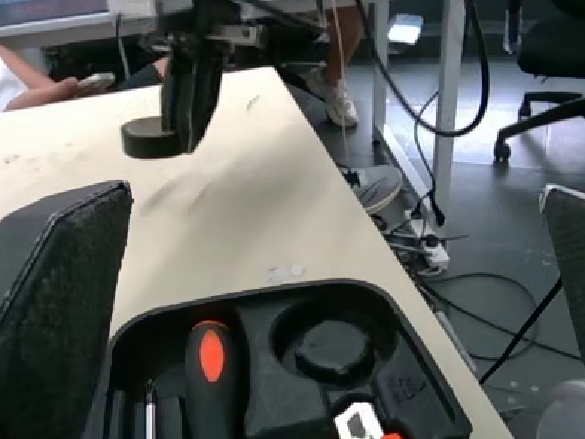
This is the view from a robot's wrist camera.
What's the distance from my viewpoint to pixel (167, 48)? Roughly 415 mm.
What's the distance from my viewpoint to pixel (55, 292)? Roughly 69 mm.
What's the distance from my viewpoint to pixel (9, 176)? Roughly 567 mm.
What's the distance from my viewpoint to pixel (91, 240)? Roughly 82 mm.
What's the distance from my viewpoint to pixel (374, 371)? Roughly 270 mm.
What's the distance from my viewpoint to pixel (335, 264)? Roughly 388 mm.
